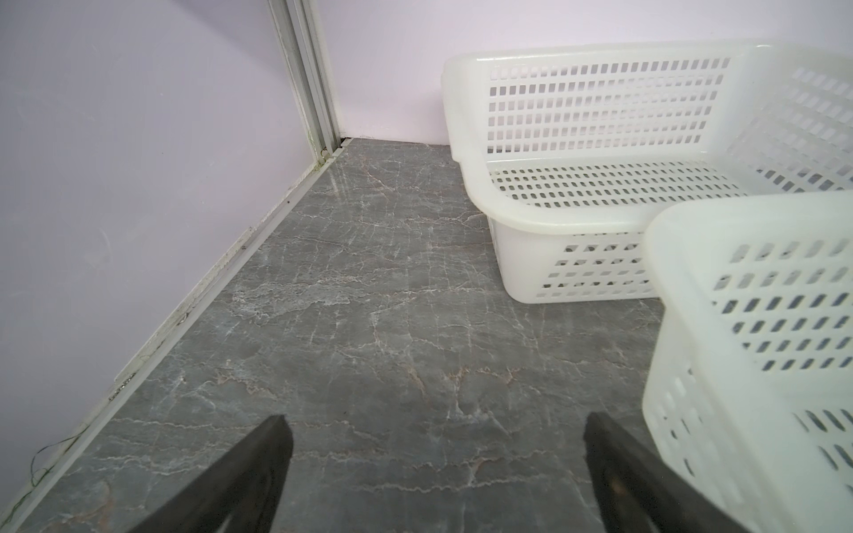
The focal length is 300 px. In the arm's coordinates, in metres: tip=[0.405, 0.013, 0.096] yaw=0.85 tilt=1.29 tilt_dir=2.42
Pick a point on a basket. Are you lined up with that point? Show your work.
Basket: at (593, 136)
Where the gripper would land if lowered straight down: (433, 500)
Gap right in the picture ≈ 0.190 m
Gap up in the picture ≈ 0.305 m
Picture right, in the arm's axes = (cos(yaw), sin(yaw)) = (cos(0.85), sin(0.85)) = (0.660, 0.751)
Picture up, in the arm's axes = (-sin(yaw), cos(yaw)) = (-0.751, 0.660)
Move = gap right * picture right + gap up * picture up = 0.190 * (0.660, 0.751) + 0.305 * (-0.751, 0.660) = (-0.104, 0.344) m
New position = tip + move = (0.405, 0.013) + (-0.104, 0.344) = (0.301, 0.357) m
Distance to move = sqrt((-0.104)^2 + 0.344^2) = 0.359 m
Lined up (within 0.02 m)? 0.359 >= 0.02, so no
